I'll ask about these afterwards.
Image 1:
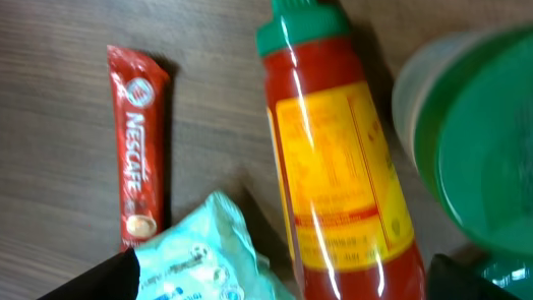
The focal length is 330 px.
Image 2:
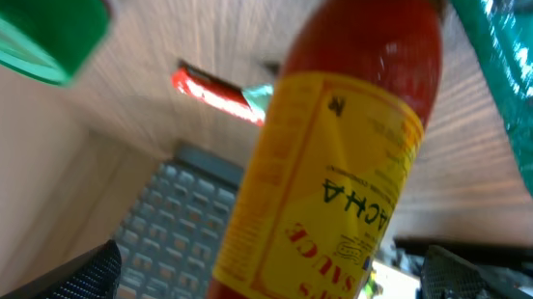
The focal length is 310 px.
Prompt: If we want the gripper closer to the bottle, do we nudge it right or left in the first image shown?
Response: right

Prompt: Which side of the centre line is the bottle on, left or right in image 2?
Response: right

